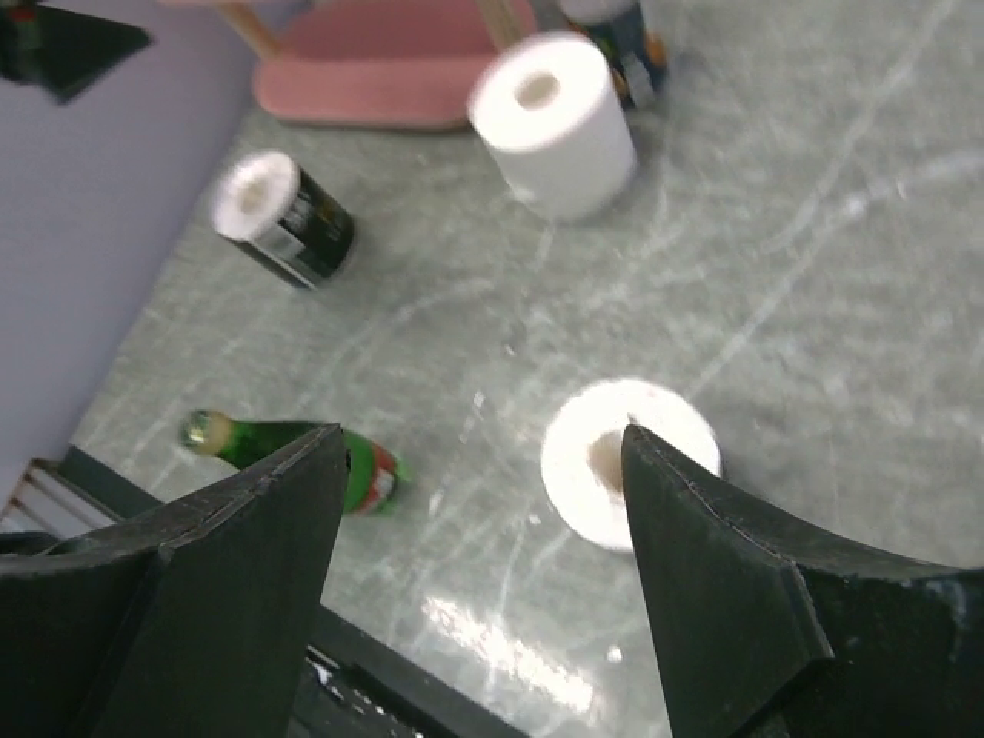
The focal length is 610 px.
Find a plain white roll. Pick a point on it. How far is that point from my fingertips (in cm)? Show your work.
Where the fingertips would meet: pixel (481, 441), depth ~ 14.9 cm
Plain white roll: pixel (545, 111), depth ~ 45.9 cm
Forward = object depth - fingertip depth = 45.9 - 14.9 = 31.0 cm
Right of the fingertips ~ 3.7 cm
Down from the fingertips ~ -21.2 cm
Straight-line distance = sqrt(forward**2 + right**2 + down**2) = sqrt(31.0**2 + 3.7**2 + (-21.2)**2) = 37.7 cm
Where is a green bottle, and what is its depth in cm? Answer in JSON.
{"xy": [240, 442], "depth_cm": 39.0}
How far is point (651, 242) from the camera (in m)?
0.499
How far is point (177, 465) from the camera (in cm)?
63.1
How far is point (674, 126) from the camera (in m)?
0.530
